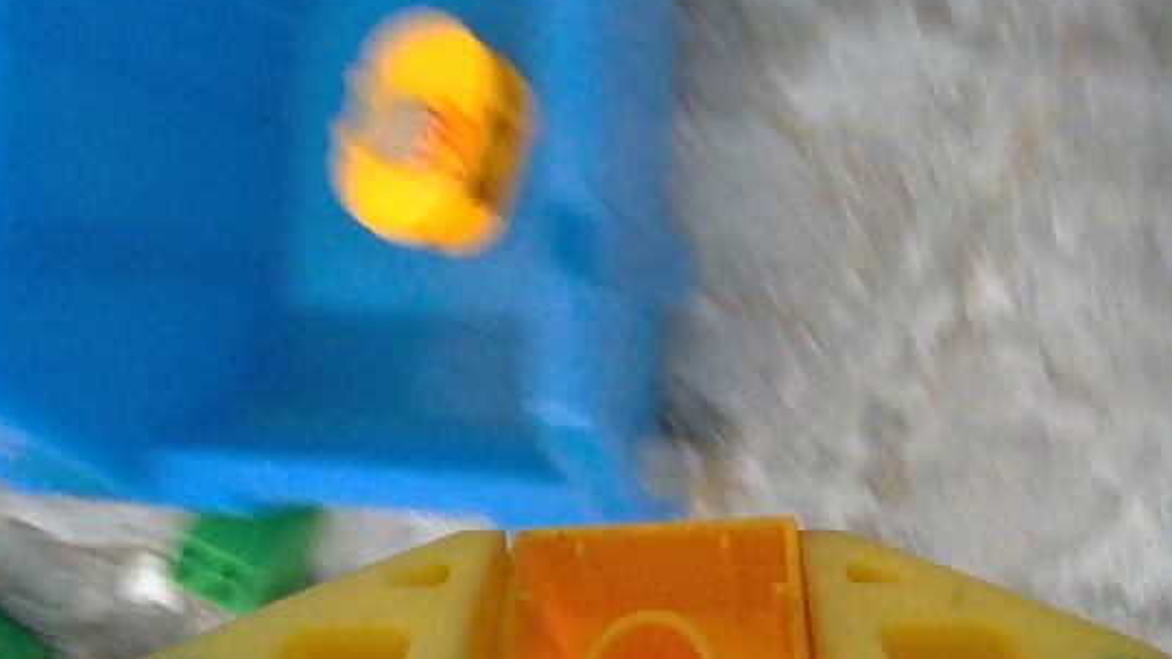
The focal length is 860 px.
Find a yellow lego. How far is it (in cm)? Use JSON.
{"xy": [431, 132], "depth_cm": 23.8}
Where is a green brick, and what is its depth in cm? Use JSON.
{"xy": [241, 561], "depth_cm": 25.0}
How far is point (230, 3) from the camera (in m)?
0.25
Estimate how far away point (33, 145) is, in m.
0.19
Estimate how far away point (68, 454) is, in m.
0.20
